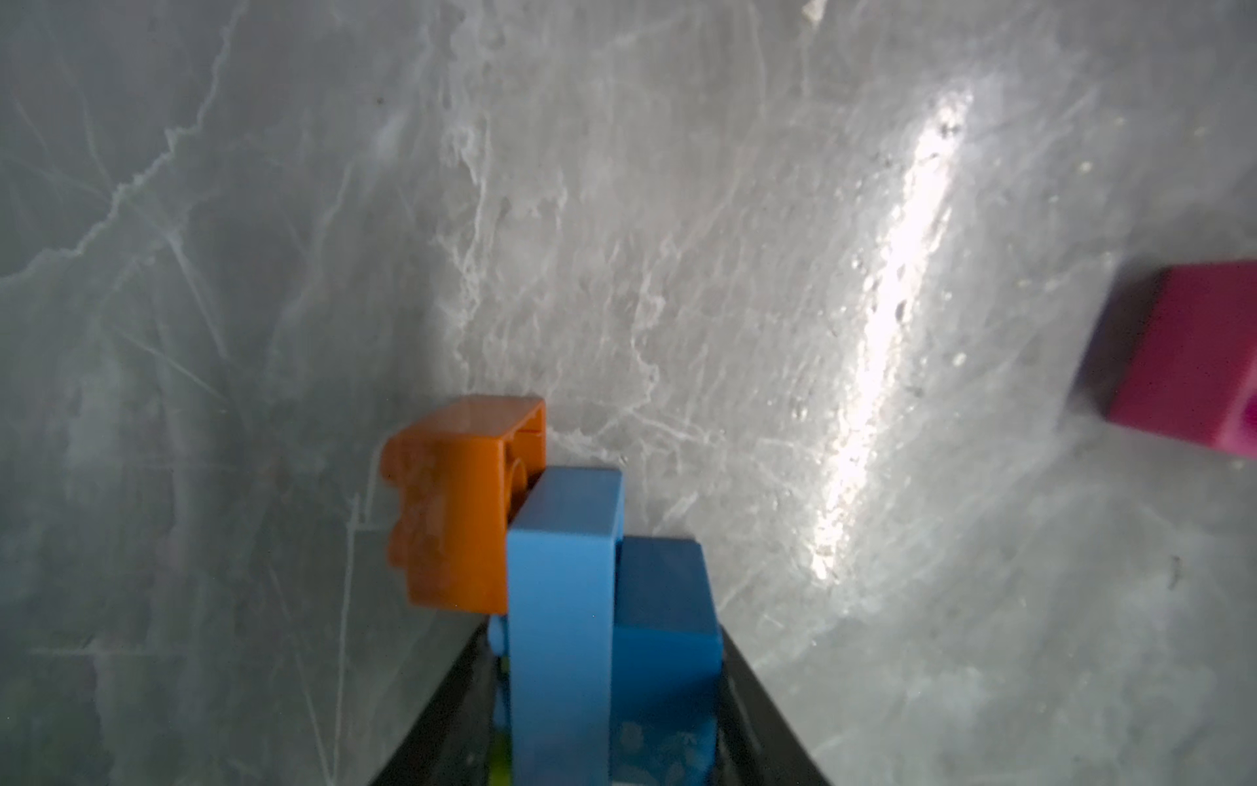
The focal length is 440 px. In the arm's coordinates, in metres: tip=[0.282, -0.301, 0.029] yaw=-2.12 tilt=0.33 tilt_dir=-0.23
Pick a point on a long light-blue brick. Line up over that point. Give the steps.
Long light-blue brick: pixel (564, 614)
Spot straight below the gripper: (608, 644)
Error right in the image ≈ -0.006 m
Error up in the image ≈ 0.019 m
Image right, in the arm's axes = (cos(yaw), sin(yaw)) = (cos(-2.12), sin(-2.12)) = (-0.522, -0.853)
Image up, in the arm's axes = (-sin(yaw), cos(yaw)) = (0.853, -0.522)
Move = error right × image right + error up × image up = -0.006 × (-0.522, -0.853) + 0.019 × (0.853, -0.522) = (0.019, -0.005) m
Goal = tip + move = (0.282, -0.301) + (0.019, -0.005) = (0.301, -0.306) m
Length of the move = √(0.019² + (-0.005)²) = 0.01965 m
Lined up before the move (within 0.02 m)? 0.01965 < 0.02, so yes
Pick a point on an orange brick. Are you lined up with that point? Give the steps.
Orange brick: pixel (456, 502)
Spot straight below the gripper: (608, 644)
Error right in the image ≈ -0.027 m
Error up in the image ≈ 0.034 m
Image right, in the arm's axes = (cos(yaw), sin(yaw)) = (cos(-2.12), sin(-2.12)) = (-0.522, -0.853)
Image up, in the arm's axes = (-sin(yaw), cos(yaw)) = (0.853, -0.522)
Move = error right × image right + error up × image up = -0.027 × (-0.522, -0.853) + 0.034 × (0.853, -0.522) = (0.043, 0.005) m
Goal = tip + move = (0.282, -0.301) + (0.043, 0.005) = (0.325, -0.296) m
Length of the move = √(0.043² + 0.005²) = 0.043 m
Lined up (within 0.02 m)? 0.043 ≥ 0.02, so no
